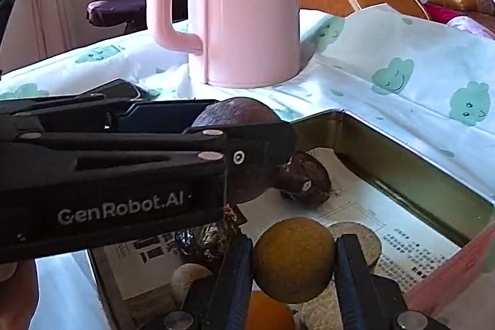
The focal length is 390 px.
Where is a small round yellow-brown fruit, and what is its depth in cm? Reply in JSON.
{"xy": [292, 258], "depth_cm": 11.0}
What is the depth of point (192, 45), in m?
0.405
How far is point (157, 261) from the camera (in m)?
0.215
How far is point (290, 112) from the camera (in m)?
0.366
